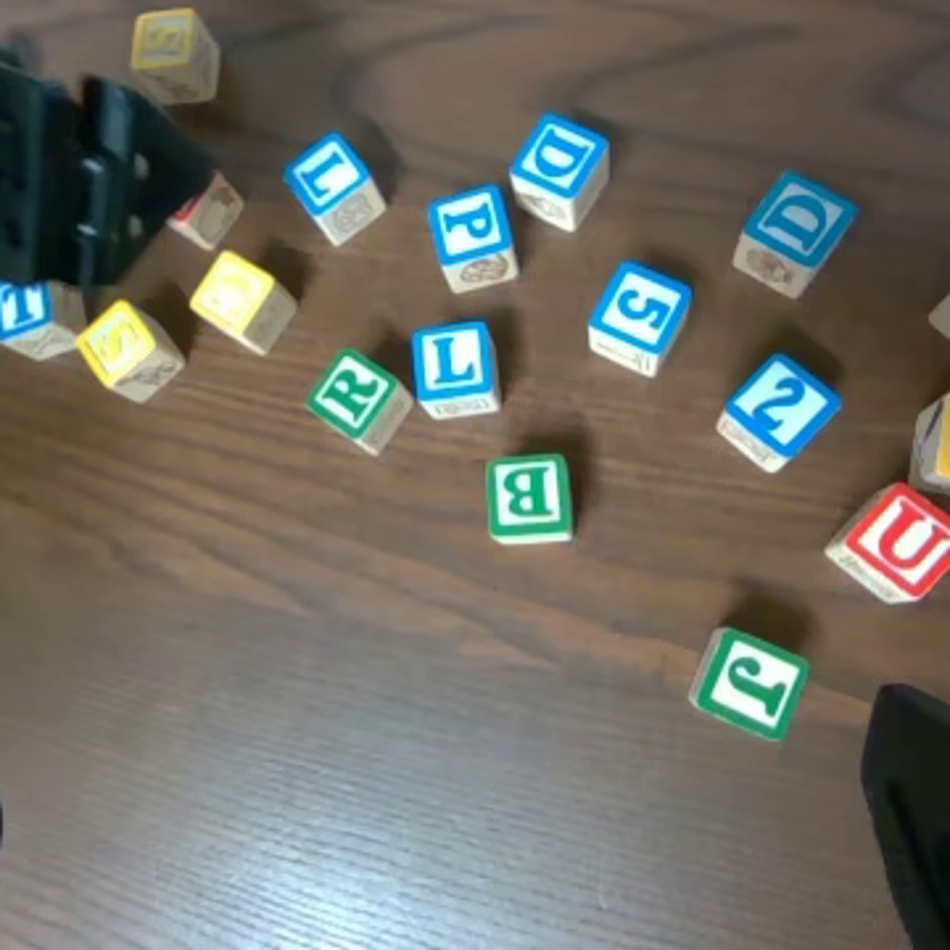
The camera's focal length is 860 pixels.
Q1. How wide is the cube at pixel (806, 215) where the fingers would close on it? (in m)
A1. 0.030

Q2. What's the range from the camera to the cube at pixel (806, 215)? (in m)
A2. 0.317

